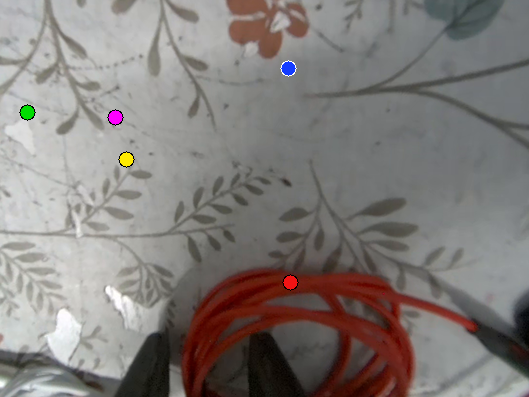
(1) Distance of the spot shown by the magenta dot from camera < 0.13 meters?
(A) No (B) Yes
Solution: B
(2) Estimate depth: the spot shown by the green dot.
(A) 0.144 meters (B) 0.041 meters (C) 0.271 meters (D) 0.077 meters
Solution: D
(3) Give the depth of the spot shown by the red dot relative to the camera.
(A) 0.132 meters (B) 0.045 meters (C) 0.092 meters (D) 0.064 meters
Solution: C
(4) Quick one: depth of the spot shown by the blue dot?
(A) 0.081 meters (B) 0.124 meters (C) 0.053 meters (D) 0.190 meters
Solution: A
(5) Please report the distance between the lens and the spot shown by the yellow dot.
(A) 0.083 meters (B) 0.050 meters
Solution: A
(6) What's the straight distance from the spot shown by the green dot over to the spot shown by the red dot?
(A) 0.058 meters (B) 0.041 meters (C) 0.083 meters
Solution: C
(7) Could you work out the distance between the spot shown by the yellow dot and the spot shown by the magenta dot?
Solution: 0.011 meters
